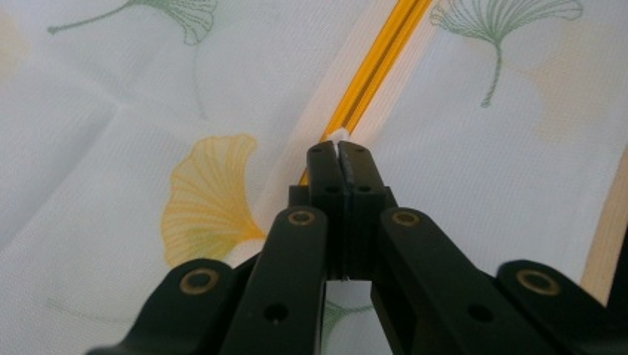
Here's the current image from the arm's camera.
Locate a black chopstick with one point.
not in the image
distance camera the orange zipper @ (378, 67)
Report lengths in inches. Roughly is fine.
5 inches
